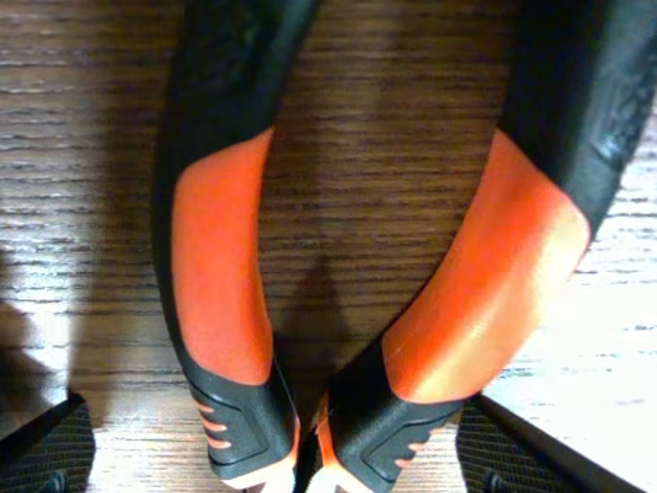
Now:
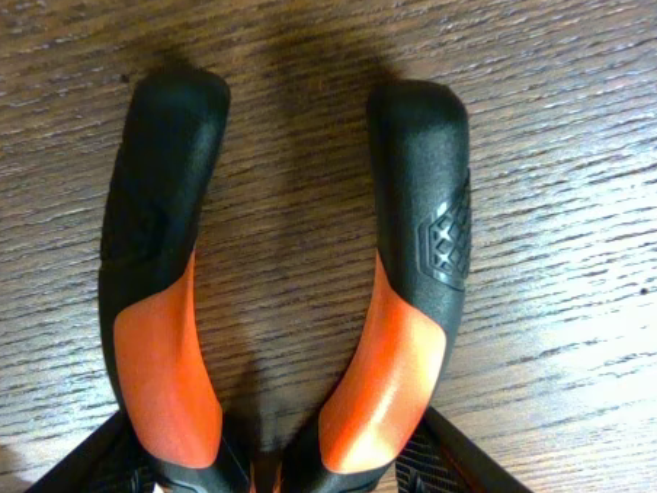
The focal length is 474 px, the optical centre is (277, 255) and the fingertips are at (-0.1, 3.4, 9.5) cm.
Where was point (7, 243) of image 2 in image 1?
[122, 41]
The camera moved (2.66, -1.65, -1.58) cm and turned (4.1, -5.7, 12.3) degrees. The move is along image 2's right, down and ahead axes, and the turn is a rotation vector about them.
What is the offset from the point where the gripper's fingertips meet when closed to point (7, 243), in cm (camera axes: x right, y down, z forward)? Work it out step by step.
Same point in image 1: (122, 41)
Lens distortion: small
Without the rotation = (122, 41) rotated by (-4.1, 5.7, -12.3) degrees = (140, 117)
Parallax in x = 140 - 7 = 133 px
Pixels from centre = 140 - 277 = -137 px
Depth = (focal length × move right - pixels from centre × move ahead) / parallax = (474 × 2.66 - (-137) × (-1.58)) / 133 = (1260.84 - 216.46) / 133 = 1044.38 / 133 = 7.9 cm
Right of the camera = (x - centre x) × depth / focal length = (7 - 277) × 7.9 / 474 = -4.5 cm
Down from the camera = (y - centre y) × depth / focal length = (243 - 255) × 7.9 / 474 = -0.2 cm
Offset = (right, down, depth) - fingertips = (-4.5, -0.2, 7.9) - (-0.1, 3.4, 9.5) = (-4.4, -3.6, -1.6) cm
Would the fingertips close on that exact spot? no
